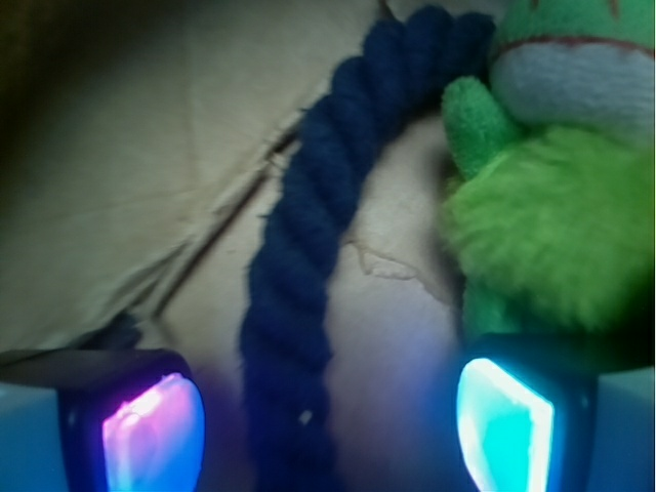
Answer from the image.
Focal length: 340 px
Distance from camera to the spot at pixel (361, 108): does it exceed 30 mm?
yes
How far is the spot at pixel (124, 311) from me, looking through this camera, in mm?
Looks like 75 mm.
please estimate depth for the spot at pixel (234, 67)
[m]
Roughly 0.083 m from the viewpoint.
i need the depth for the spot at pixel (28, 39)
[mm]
92 mm or so.
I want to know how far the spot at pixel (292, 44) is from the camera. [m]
The camera is 0.081 m from the spot at pixel (292, 44).
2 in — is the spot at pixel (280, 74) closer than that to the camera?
no
